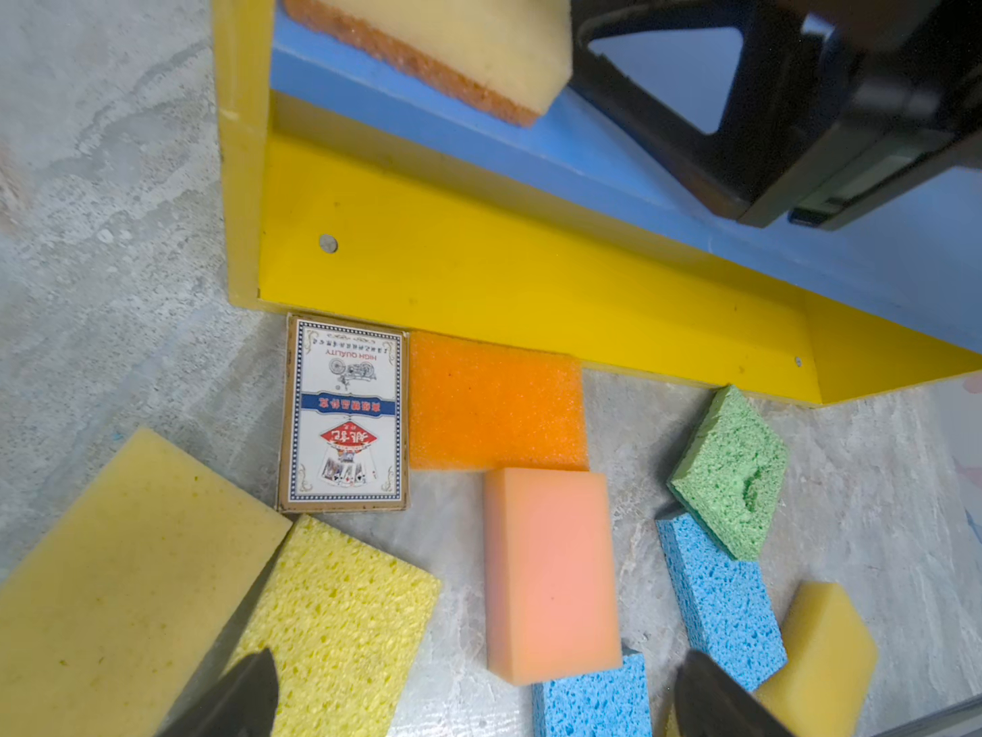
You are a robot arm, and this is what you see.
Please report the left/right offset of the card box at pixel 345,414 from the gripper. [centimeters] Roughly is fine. Close to 6cm to the left.
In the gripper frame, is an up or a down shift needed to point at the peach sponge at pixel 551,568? In gripper coordinates, the vertical direction toward the peach sponge at pixel 551,568 is down.
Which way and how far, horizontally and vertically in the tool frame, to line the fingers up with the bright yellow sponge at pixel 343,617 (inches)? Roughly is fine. In the gripper's frame, pointing the fingers straight at the bright yellow sponge at pixel 343,617 calls for a shift of 2in to the left and 3in down.
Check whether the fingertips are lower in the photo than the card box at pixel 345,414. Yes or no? Yes.
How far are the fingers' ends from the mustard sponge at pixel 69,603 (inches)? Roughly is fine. It measures 6in.
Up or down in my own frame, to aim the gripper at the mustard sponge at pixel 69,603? In the gripper frame, pointing straight at the mustard sponge at pixel 69,603 requires the gripper to move down.
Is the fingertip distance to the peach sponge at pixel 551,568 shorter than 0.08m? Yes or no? no
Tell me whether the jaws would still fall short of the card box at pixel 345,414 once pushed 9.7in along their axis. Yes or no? no
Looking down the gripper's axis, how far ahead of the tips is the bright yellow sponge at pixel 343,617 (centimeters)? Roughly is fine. 8cm ahead.
